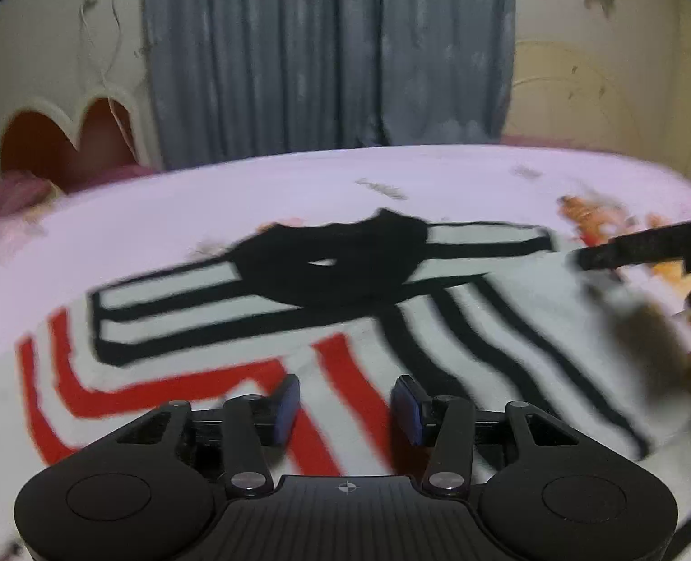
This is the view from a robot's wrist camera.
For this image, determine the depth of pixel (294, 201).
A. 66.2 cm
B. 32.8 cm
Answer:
B. 32.8 cm
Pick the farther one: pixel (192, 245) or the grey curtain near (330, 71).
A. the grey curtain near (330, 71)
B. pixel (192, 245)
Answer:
A. the grey curtain near (330, 71)
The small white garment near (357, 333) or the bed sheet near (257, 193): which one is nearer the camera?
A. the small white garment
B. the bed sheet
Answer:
A. the small white garment
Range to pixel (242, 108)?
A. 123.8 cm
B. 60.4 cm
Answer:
A. 123.8 cm
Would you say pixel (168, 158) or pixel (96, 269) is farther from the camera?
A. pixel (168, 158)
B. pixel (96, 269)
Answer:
A. pixel (168, 158)
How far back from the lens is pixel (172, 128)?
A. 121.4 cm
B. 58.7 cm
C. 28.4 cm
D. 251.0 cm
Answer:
A. 121.4 cm
